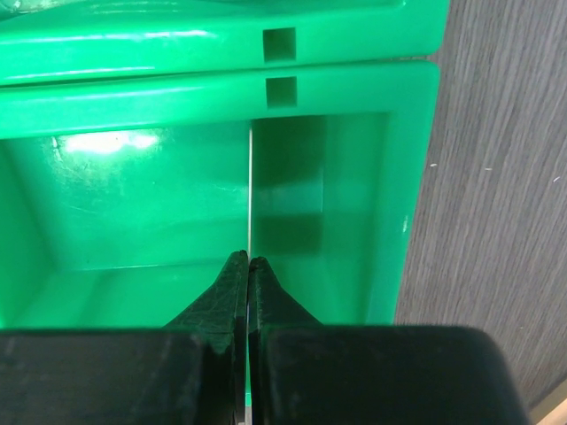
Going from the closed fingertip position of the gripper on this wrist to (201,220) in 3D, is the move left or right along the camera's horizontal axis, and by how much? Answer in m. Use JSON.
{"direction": "left", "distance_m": 0.028}

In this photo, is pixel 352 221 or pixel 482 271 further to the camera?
pixel 482 271

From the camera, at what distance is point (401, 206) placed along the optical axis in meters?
0.112

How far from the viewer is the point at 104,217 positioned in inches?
7.27

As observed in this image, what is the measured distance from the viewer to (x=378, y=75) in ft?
0.294

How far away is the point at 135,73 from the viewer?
3.23 inches

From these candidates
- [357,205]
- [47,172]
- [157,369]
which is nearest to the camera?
[157,369]

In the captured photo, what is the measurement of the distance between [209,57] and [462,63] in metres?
0.127

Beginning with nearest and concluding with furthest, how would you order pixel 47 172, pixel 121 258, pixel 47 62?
pixel 47 62 → pixel 47 172 → pixel 121 258

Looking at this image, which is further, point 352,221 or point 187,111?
point 352,221

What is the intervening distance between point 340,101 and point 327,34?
1.6cm

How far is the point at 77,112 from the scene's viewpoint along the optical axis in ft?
0.277

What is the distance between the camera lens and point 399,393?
31 mm

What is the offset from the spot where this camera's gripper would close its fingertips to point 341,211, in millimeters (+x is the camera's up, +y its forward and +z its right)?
(20, 10, 37)

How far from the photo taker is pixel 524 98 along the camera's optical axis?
0.175 metres

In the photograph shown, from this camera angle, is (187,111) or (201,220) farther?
(201,220)

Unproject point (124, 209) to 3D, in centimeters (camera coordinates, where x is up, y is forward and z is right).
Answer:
(0.2, 18.3, -7.8)

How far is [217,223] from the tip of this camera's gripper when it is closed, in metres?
0.050

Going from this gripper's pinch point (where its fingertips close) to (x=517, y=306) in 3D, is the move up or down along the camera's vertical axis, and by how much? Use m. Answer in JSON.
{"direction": "down", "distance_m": 0.037}

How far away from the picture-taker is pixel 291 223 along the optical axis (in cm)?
19.6

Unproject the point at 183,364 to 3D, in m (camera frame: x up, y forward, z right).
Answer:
(-0.013, 0.032, -0.009)

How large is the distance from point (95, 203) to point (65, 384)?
16.8cm

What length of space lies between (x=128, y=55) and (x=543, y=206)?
0.690 ft

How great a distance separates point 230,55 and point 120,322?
5.51 inches

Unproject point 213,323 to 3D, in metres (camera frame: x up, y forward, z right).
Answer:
(-0.023, 0.080, -0.015)

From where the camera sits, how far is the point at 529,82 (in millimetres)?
172

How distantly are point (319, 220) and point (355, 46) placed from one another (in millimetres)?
117
